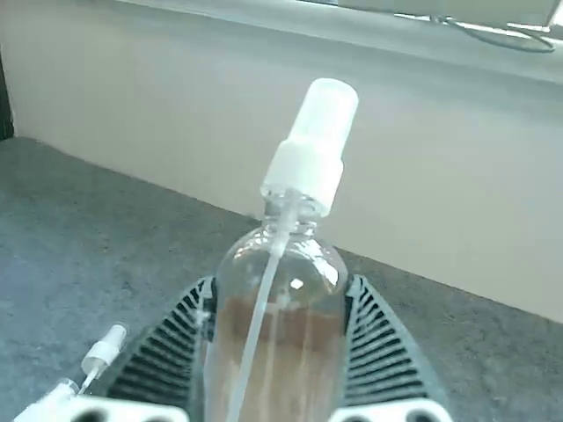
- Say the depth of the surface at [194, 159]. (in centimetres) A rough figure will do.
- 55 cm, roughly.
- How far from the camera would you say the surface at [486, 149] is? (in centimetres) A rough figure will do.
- It's 40 cm away.
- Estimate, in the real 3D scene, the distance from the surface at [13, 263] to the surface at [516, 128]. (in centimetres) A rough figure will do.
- Around 51 cm.
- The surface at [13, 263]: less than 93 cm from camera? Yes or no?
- Yes.
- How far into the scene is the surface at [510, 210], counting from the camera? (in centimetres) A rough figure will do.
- Approximately 41 cm.
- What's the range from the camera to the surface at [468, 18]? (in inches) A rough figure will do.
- It's 12 in away.
